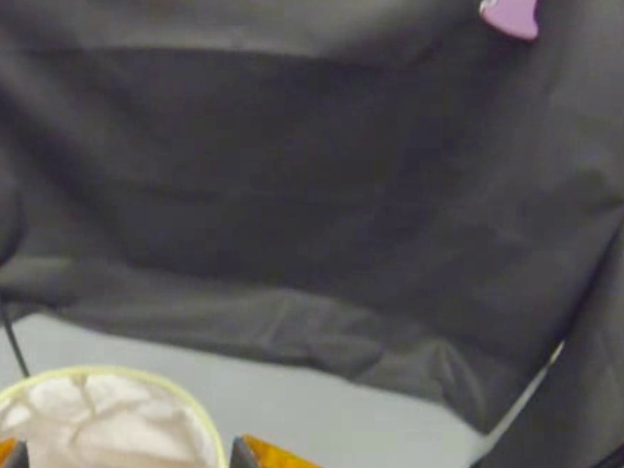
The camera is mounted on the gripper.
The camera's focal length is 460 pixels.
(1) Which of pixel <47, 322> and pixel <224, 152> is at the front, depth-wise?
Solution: pixel <224, 152>
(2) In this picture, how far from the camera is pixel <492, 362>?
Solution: 936 millimeters
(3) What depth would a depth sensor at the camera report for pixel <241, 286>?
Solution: 972 millimeters
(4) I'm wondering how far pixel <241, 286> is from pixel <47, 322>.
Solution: 570 millimeters
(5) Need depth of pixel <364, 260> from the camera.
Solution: 920 millimeters
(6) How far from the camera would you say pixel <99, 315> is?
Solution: 955 millimeters
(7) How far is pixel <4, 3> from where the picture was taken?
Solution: 630 millimeters
